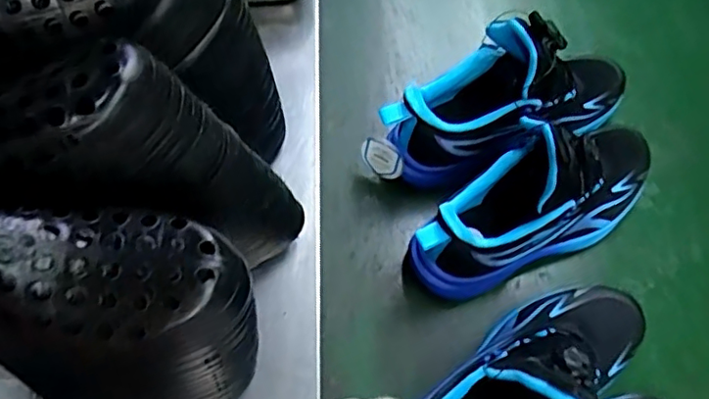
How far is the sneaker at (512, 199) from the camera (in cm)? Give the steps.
Opposite edges: (436, 296), (628, 128)
True span parallel to the image plane ≈ 22.1 cm
Span in the image = √((628 − 436)² + (296 − 128)²) = 255 px
Focal length ≈ 590 px
Distance from the camera = focal length × true span ÷ span in the image = 590 × 22.1 ÷ 255 = 51.1 cm
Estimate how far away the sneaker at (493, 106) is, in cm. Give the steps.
Opposite edges: (363, 160), (614, 61)
True span parallel to the image plane ≈ 25.1 cm
Span in the image = √((614 − 363)² + (160 − 61)²) = 270 px
Distance from the camera = focal length × true span ÷ span in the image = 590 × 25.1 ÷ 270 = 54.8 cm
